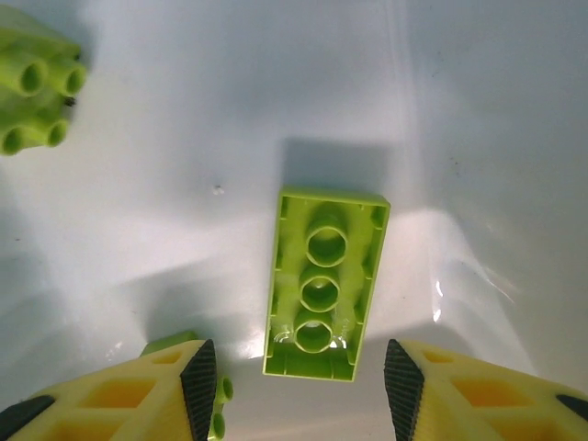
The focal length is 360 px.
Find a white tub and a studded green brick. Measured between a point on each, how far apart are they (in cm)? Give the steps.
White tub: at (478, 138), depth: about 10.7 cm
Studded green brick: at (37, 101), depth: about 9.1 cm
Offset in the image plane: about 12.1 cm
Depth offset = 10.7 - 9.1 = 1.6 cm
Distance = sqrt(offset in the image plane^2 + depth offset^2) = sqrt(12.1^2 + 1.6^2) = 12.2 cm
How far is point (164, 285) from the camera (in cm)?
12.7
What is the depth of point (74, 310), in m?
0.129
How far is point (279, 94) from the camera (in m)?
0.104
